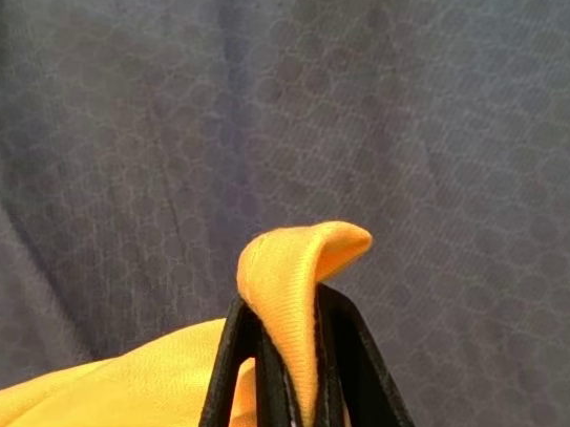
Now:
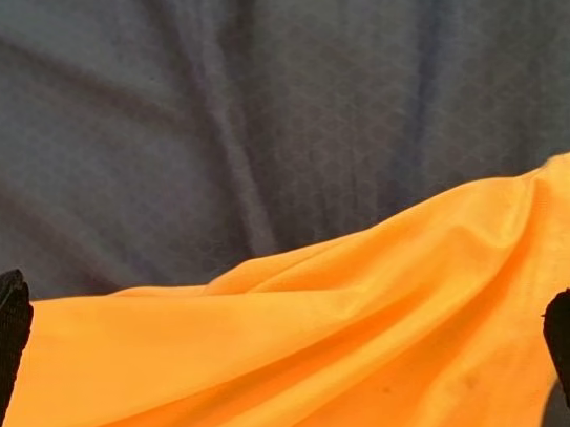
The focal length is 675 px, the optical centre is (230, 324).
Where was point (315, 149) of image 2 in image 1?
[116, 185]
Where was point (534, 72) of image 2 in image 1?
[378, 27]
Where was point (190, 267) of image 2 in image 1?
out of view
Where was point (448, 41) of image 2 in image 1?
[257, 7]
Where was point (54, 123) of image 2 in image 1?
out of view
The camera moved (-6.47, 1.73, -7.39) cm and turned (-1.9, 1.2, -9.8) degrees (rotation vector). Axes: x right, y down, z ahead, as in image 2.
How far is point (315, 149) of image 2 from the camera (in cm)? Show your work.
Match in image 1: (116, 185)
Lens distortion: small
With the camera's turn undone = (116, 185) rotated by (1.9, -1.2, 9.8) degrees = (128, 142)
Disparity in x = 128 - 315 = -187 px
Pixels from centre = 128 - 230 = -102 px
Depth = (focal length * move right - pixels from centre * move ahead) / disparity = (675 * (-6.47) - (-102) * (-7.39)) / (-187) = (-4367.25 - 753.78) / (-187) = -5121.03 / (-187) = 27.4 cm
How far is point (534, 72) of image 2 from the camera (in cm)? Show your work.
Match in image 1: (378, 27)
Lens distortion: small
With the camera's turn undone = (378, 27) rotated by (1.9, -1.2, 9.8) degrees = (416, 30)
Disparity in x = 416 - 534 = -118 px
Pixels from centre = 416 - 230 = 186 px
Depth = (focal length * move right - pixels from centre * move ahead) / disparity = (675 * (-6.47) - 186 * (-7.39)) / (-118) = (-4367.25 - (-1374.54)) / (-118) = -2992.71 / (-118) = 25.4 cm
